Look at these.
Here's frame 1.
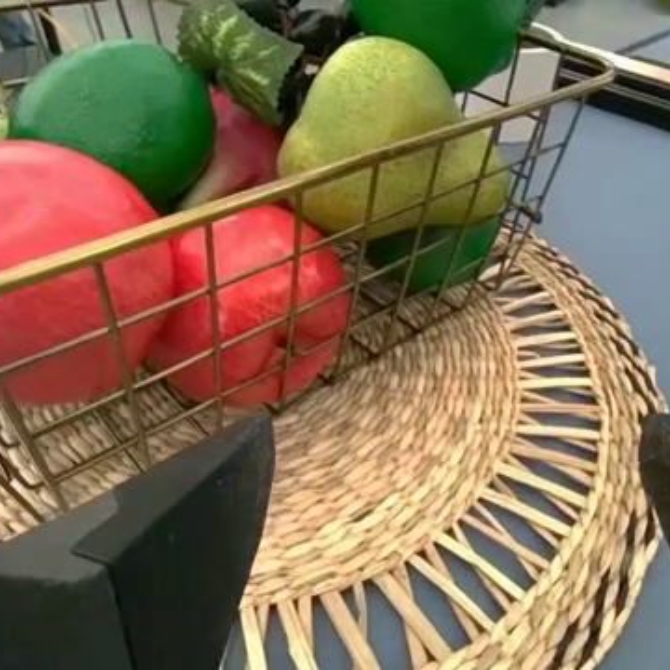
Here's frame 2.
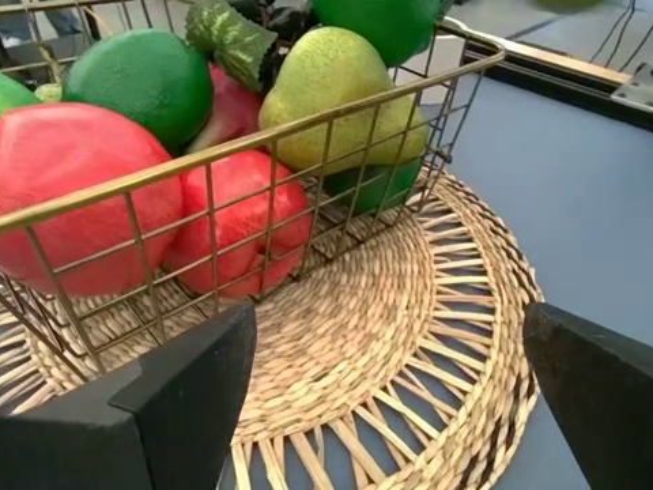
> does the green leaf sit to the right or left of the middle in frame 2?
left
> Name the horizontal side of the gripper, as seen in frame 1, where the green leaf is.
left
